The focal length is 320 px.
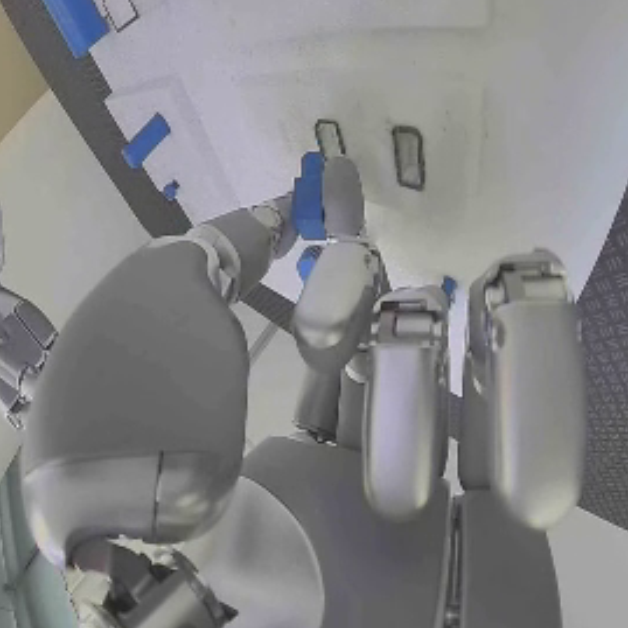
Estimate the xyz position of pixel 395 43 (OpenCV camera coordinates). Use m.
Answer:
(0.029, -0.070, 0.086)

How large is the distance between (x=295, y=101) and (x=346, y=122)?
27 mm

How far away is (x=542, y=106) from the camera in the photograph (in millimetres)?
72

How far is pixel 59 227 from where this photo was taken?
1.075 meters

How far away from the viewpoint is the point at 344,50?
0.098m

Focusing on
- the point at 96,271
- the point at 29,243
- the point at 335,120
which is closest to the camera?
the point at 335,120

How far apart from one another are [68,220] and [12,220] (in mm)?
259

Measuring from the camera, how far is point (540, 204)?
0.312 feet

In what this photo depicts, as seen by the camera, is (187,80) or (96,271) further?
(96,271)

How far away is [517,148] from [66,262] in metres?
1.603

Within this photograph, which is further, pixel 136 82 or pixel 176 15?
pixel 136 82

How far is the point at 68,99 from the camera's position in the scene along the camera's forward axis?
0.365m

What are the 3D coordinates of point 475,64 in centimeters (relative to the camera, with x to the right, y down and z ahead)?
(5.0, -5.8, 7.6)

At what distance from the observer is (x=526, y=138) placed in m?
0.083

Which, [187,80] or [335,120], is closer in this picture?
[335,120]

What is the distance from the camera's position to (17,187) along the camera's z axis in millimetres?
876

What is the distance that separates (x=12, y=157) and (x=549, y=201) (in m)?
1.548

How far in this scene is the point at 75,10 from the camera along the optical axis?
0.137 m

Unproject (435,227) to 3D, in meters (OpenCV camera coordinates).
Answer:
(0.054, -0.029, 0.131)

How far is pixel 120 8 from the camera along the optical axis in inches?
4.63

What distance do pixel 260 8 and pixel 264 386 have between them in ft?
3.526

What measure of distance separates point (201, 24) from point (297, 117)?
6.7cm

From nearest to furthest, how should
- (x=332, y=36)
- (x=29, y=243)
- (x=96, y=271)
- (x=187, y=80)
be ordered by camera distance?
(x=332, y=36) < (x=187, y=80) < (x=29, y=243) < (x=96, y=271)
